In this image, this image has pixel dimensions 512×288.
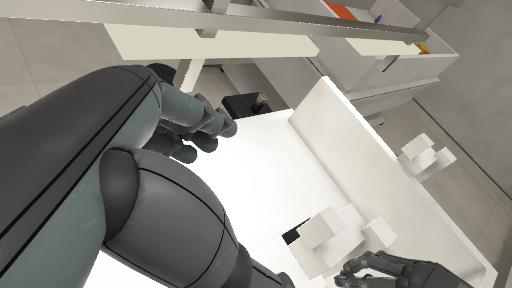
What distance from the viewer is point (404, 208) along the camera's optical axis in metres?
1.288

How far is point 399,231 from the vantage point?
132.6 centimetres

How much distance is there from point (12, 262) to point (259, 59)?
282.7 cm

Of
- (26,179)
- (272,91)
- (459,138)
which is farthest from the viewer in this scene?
(459,138)

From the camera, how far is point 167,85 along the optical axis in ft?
0.489

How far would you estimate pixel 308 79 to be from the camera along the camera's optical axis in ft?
7.933

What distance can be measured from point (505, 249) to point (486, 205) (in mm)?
685

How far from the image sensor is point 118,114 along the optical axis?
0.314 feet

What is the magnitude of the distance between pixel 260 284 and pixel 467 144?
613.2 centimetres

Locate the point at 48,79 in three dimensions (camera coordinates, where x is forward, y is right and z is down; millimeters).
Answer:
(2209, -1536, -477)

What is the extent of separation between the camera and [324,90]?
145.4cm

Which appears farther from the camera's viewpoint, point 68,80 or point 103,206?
point 68,80

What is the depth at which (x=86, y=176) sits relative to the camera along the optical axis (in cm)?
7.3

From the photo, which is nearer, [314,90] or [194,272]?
[194,272]

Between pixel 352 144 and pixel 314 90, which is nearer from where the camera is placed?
pixel 352 144

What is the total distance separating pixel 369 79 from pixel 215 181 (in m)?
1.597

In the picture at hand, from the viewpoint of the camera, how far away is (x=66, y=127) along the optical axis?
0.078 metres

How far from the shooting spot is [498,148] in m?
4.794

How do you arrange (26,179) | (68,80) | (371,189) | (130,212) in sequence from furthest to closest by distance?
(68,80), (371,189), (130,212), (26,179)

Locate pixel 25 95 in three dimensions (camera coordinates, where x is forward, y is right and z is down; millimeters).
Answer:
(2050, -1583, -333)

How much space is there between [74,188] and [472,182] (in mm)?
5542

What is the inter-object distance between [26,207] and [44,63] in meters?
2.790

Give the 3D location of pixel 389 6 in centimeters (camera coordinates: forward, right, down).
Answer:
(376.6, 168.5, -173.5)
